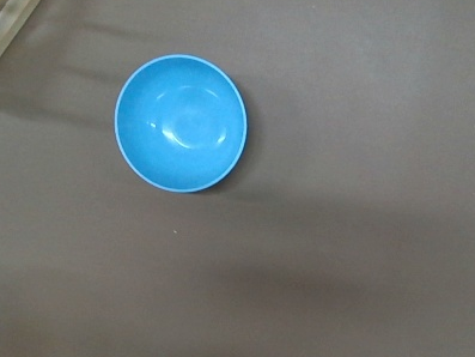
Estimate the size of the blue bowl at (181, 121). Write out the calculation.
Actual size: about 13.5 cm
Edges: (132, 74), (229, 172)
Size in the image = sqrt((229 - 132)^2 + (172 - 74)^2) = 138 px
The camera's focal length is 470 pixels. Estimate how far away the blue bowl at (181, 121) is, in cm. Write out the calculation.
Depth = focal length * actual size / size in the image = 470 * 13.5 / 138 = 46.0 cm
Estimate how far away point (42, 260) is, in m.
0.56
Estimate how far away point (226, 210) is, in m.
0.52
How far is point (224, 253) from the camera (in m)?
0.53
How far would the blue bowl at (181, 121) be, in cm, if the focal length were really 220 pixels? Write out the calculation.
Depth = focal length * actual size / size in the image = 220 * 13.5 / 138 = 21.5 cm
